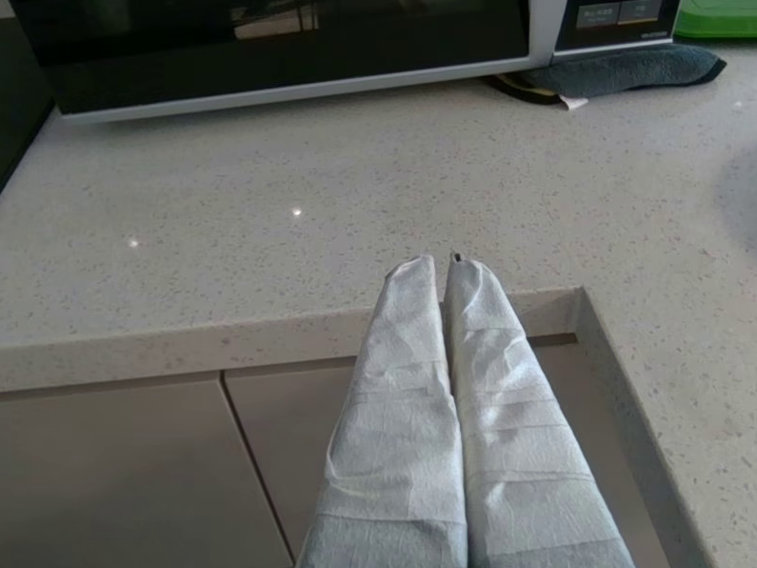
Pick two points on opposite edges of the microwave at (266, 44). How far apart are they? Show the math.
Physical span: about 45.9 cm
Endpoints: (30, 44), (659, 44)
Span in pixels = 659 - 30 = 629 px
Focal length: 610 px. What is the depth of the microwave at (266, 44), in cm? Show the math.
Distance = focal length * physical span / span in pixels = 610 * 45.9 / 629 = 44.5 cm
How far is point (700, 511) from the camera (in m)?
0.251
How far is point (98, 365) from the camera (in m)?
0.354
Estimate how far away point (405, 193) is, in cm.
41.4
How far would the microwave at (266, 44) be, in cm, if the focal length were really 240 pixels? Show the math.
Distance = focal length * physical span / span in pixels = 240 * 45.9 / 629 = 17.5 cm
